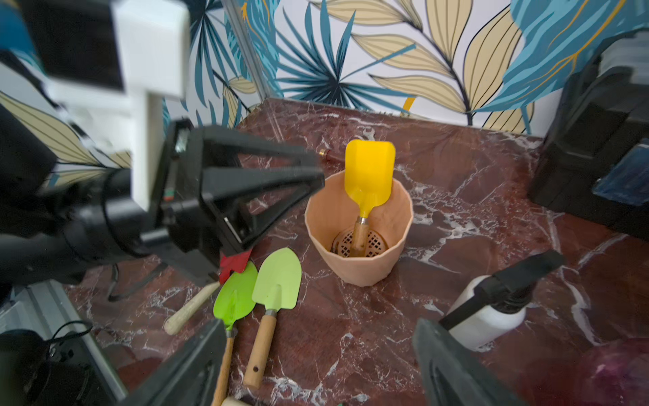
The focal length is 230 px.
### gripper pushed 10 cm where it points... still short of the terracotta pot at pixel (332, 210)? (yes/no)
yes

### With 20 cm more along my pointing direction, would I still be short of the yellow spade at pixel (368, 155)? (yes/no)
yes

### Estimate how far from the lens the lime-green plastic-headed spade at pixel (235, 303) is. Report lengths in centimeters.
Approximately 35.8 cm.

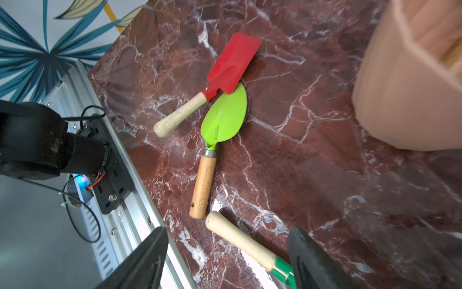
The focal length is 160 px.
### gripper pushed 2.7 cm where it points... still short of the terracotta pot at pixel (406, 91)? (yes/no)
yes

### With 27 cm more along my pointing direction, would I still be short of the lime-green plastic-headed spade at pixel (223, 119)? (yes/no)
no

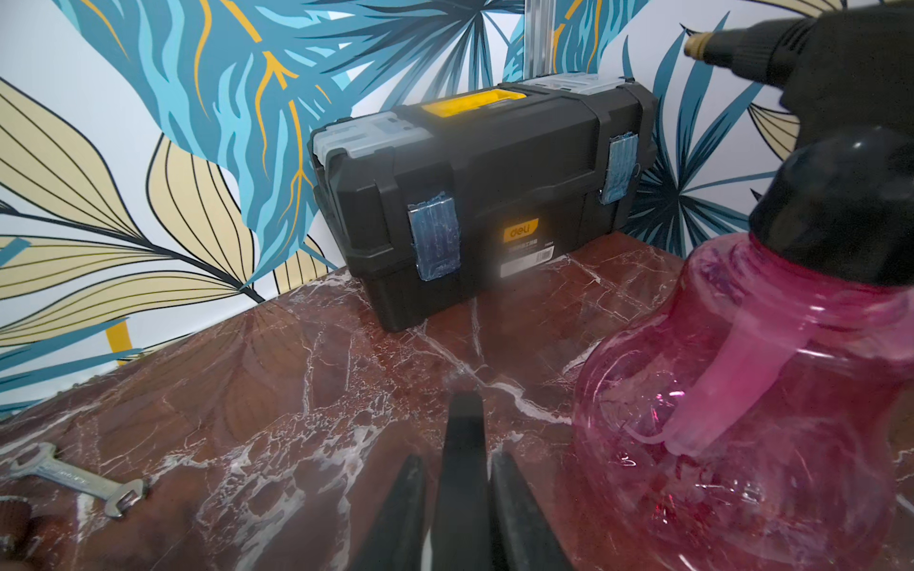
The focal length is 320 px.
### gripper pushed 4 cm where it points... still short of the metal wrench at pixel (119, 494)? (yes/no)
yes

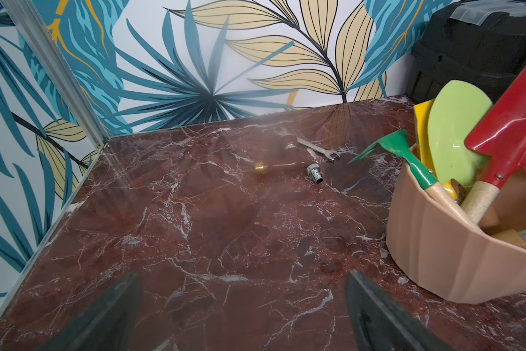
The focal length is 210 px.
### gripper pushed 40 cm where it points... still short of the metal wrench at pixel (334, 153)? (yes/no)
no

